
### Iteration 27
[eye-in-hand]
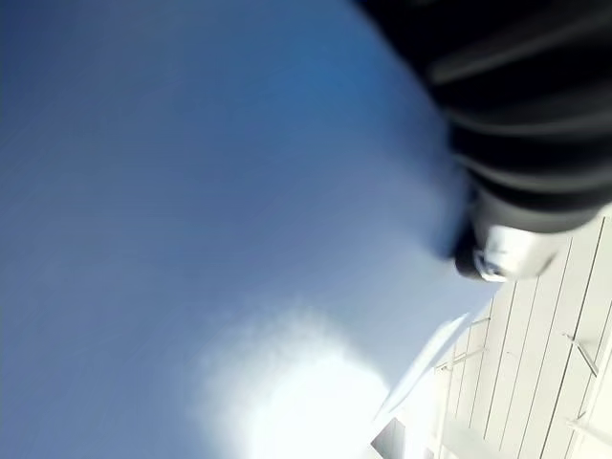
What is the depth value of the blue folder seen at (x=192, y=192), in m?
roughly 0.040 m

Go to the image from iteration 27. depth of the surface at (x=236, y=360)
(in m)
roughly 0.073 m


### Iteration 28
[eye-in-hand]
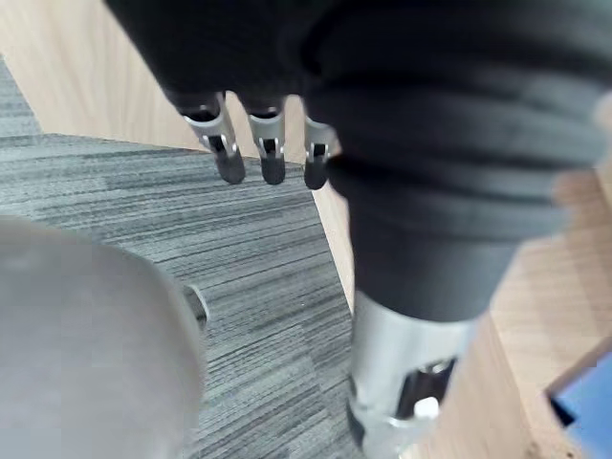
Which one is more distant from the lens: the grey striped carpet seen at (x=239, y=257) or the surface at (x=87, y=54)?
the grey striped carpet seen at (x=239, y=257)

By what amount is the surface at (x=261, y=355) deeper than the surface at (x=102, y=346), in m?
roughly 0.416 m

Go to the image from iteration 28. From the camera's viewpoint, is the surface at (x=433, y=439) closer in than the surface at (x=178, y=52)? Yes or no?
no

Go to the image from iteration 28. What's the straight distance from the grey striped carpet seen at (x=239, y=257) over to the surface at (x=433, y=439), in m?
roughly 0.473 m

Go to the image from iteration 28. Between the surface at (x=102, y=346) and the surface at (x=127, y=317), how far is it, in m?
roughly 0.008 m

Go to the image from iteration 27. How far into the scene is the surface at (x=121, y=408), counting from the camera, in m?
roughly 0.063 m

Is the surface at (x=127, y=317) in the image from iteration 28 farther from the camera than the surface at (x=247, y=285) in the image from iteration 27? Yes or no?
yes

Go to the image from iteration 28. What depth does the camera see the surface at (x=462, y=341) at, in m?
roughly 0.061 m

